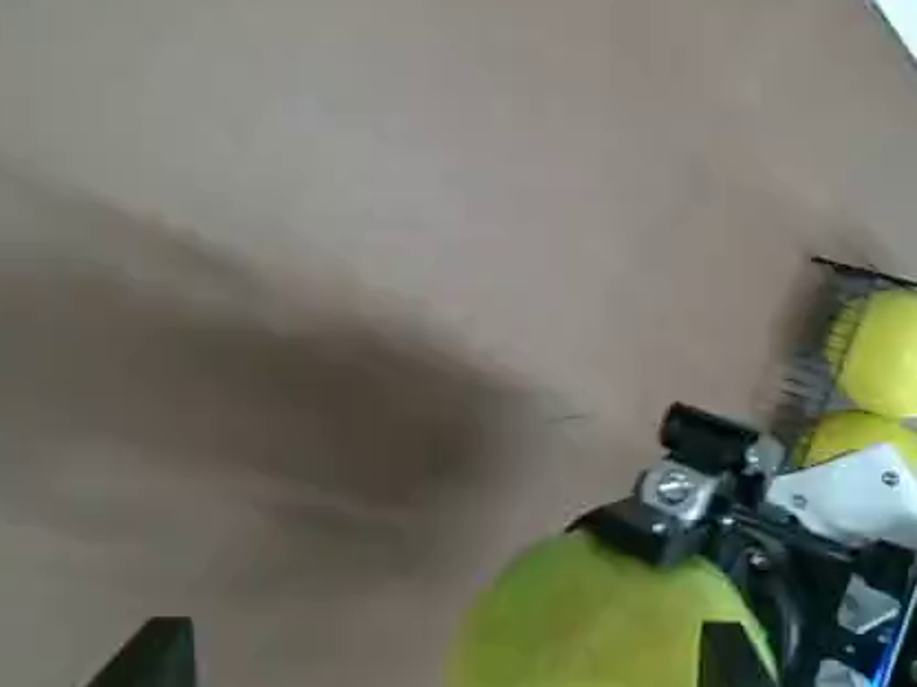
### How far ahead of the fingertips, along the approach axis, is the green apple at pixel (574, 668) (m)?
About 0.086 metres.

### Quick one: is the green apple at pixel (574, 668) leftward of the tool tip?
no

### Vertically, in the gripper's view, how far is the green apple at pixel (574, 668) from the jaws' center line (m)?
Looks like 0.051 metres down.

